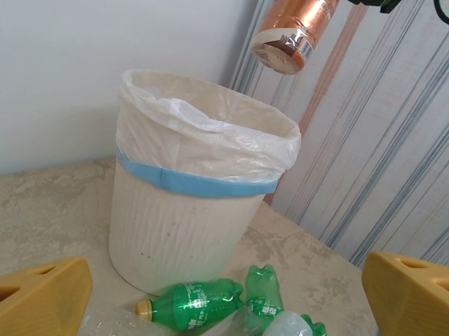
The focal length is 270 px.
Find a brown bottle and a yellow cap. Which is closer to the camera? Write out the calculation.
Brown bottle: at (293, 26), depth ≈ 24.6 cm
Yellow cap: at (144, 309), depth ≈ 35.8 cm
Comparison: 24.6 < 35.8
Closer: brown bottle
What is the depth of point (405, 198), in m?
0.645
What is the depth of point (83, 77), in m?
0.593
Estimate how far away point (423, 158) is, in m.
0.612
